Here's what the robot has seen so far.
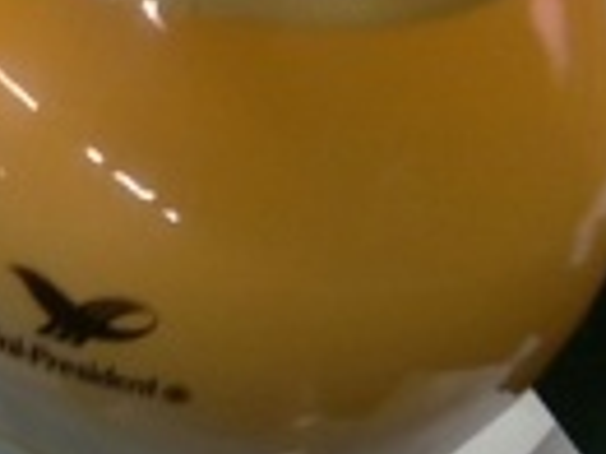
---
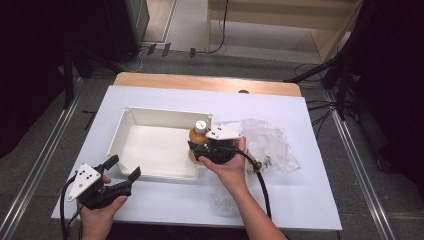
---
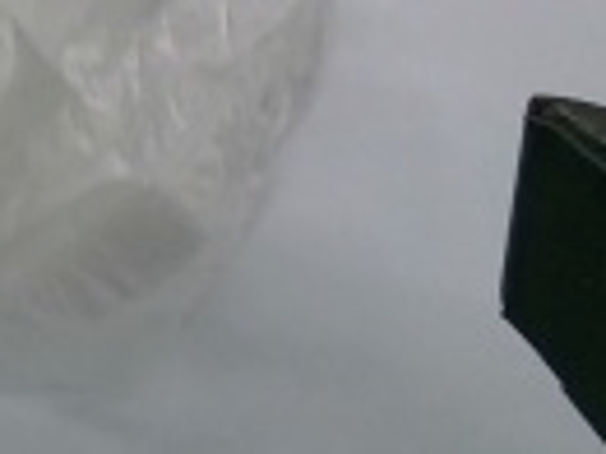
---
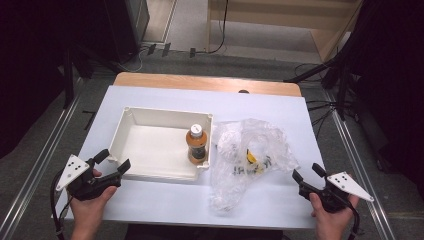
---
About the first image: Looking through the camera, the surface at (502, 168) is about 6 centimetres away.
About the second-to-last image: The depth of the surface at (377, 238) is 22 centimetres.
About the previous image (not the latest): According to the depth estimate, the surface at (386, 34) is 27 centimetres from the camera.
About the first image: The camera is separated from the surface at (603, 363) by 9 centimetres.
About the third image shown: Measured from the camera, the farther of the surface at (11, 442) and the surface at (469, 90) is the surface at (469, 90).
